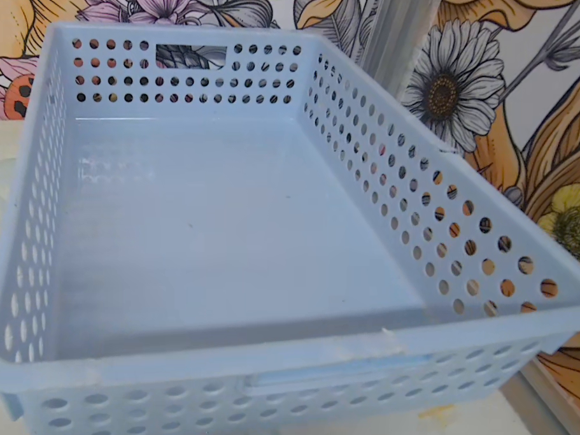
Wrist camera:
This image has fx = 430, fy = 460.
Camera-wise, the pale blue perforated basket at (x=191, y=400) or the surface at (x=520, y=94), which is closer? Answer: The nearer one is the pale blue perforated basket at (x=191, y=400).
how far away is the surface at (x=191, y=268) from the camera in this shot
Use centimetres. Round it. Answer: I'd estimate 27 cm.
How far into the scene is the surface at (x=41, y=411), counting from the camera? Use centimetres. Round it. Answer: Maybe 14 cm.
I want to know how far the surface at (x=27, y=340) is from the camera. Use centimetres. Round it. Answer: About 16 cm from the camera.
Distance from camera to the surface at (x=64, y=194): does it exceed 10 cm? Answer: Yes.
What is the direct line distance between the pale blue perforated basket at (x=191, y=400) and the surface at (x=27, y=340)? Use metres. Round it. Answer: Just about 0.07 m.
